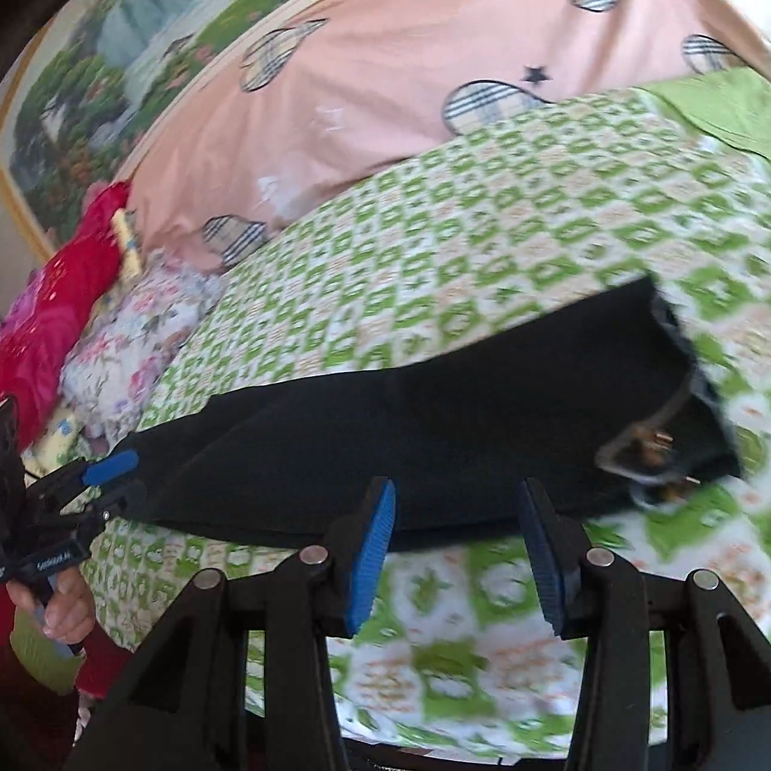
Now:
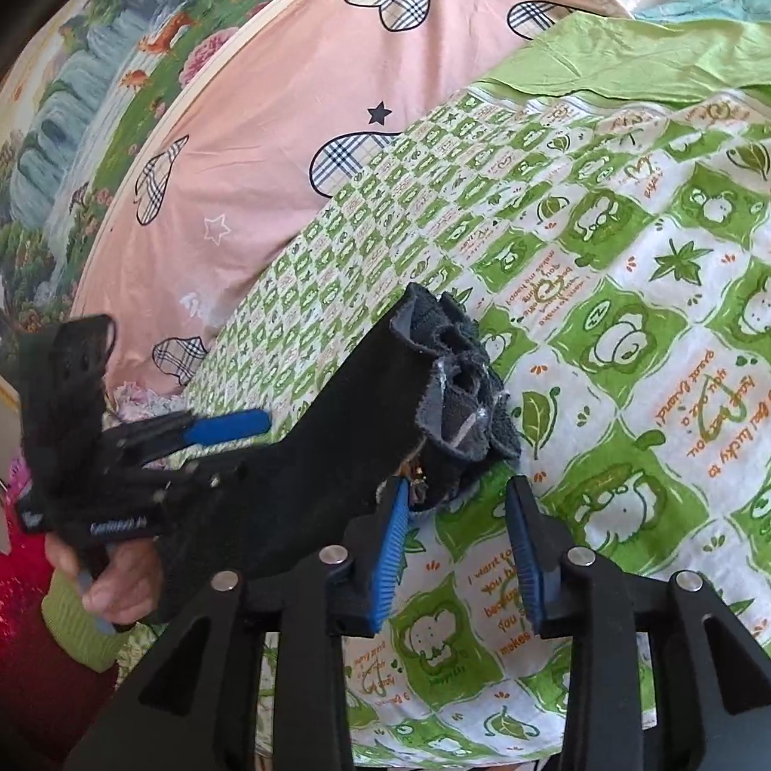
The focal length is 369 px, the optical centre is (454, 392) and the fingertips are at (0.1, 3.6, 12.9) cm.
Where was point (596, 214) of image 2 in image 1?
out of view
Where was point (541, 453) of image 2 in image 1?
[755, 483]
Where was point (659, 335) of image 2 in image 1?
out of view
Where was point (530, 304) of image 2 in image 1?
[742, 349]
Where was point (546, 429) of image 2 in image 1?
[761, 463]
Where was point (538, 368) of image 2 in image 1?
[751, 410]
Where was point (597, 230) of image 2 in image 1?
out of view
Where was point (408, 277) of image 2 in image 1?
[578, 254]
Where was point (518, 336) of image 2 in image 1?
[733, 373]
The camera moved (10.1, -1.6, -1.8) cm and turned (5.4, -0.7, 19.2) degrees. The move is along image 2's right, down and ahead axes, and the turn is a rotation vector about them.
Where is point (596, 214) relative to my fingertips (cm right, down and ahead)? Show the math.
Same point in image 1: out of view, so can't triangulate
Estimated depth ≈ 15.4 cm
Right of the camera ≈ 6.9 cm
Down from the camera ≈ -8.6 cm
From the fingertips = (right, down, depth) - fingertips = (6.9, -8.6, 15.4) - (0.1, 3.6, 12.9) = (6.8, -12.2, 2.5) cm
Between the fingers? no
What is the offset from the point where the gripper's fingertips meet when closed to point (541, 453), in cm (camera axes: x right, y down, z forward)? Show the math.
Same point in image 1: (755, 483)
Lens distortion: too large to triangulate
Estimated depth ≈ 12.1 cm
Right of the camera = (x - centre x) × depth / focal length = (541 - 454) × 12.1 / 369 = 2.9 cm
Down from the camera = (y - centre y) × depth / focal length = (453 - 392) × 12.1 / 369 = 2.0 cm
From the fingertips = (right, down, depth) - fingertips = (2.9, 2.0, 12.1) - (0.1, 3.6, 12.9) = (2.8, -1.6, -0.8) cm
Between the fingers? maybe
